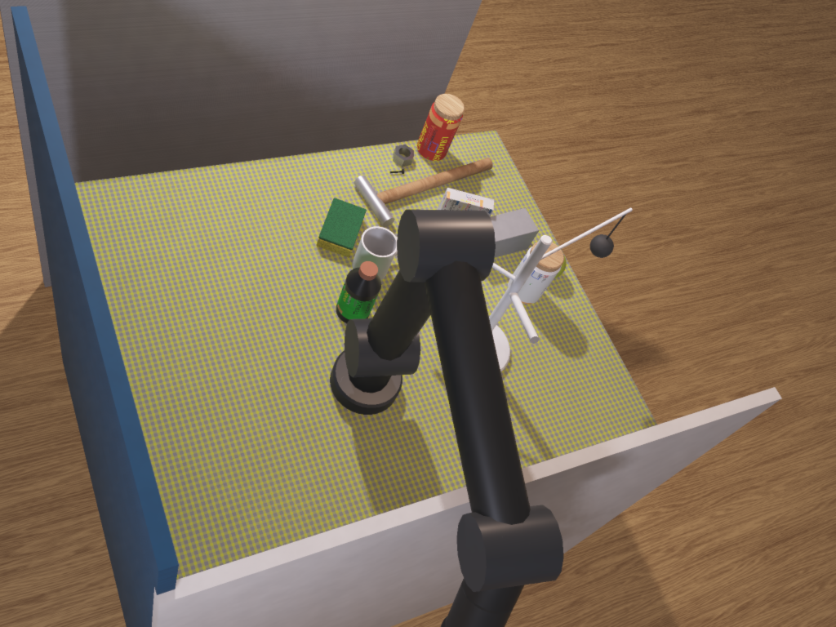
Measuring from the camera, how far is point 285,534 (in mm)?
1291

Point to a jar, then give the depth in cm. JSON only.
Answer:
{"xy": [440, 126], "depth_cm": 168.9}

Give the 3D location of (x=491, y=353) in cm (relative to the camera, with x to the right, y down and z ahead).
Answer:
(9.0, 4.8, 104.2)

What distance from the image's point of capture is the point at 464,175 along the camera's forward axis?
5.763ft

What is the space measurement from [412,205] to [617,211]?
129.9 cm

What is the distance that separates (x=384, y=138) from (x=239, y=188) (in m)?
0.617

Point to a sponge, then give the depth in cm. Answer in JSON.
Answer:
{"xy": [341, 227], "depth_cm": 158.3}

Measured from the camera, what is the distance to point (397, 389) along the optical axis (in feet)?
4.699

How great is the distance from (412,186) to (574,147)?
1.373 m

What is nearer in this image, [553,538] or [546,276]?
[553,538]

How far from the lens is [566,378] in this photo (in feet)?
5.186

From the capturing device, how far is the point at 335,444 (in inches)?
54.68

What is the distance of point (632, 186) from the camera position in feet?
9.480

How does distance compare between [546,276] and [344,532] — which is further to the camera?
[546,276]

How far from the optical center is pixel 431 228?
1.032 metres

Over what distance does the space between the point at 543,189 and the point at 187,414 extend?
1706 millimetres

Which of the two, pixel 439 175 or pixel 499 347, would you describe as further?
pixel 439 175

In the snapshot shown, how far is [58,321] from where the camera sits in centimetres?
180.6

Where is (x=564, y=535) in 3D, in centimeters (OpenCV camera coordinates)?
(29.5, 44.7, 172.9)
